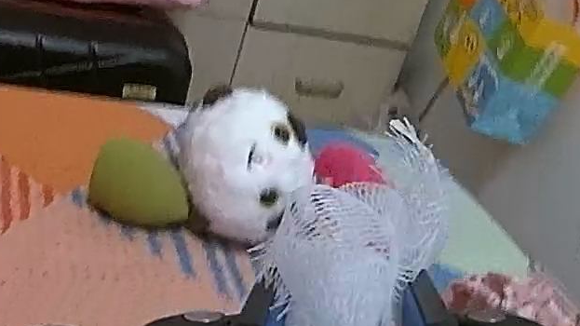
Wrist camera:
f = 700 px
With the origin at the green sponge and x increasing to the left in the image, is the white panda plush's x coordinate negative or positive? Return JSON.
=> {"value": "negative"}
If a cover slid in from the right edge of the image, would the white panda plush be hidden after or before the green sponge? Return JSON.
=> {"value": "before"}
Would the black case at [78, 47] be cut away before the middle if you cropped the photo bit by bit from its left side? Return JSON.
=> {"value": "yes"}
In normalised coordinates running from -1 at the left edge to +1 at the right edge, is the colourful bag at [516, 43]'s horizontal coordinate negative or positive? Return JSON.
=> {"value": "positive"}
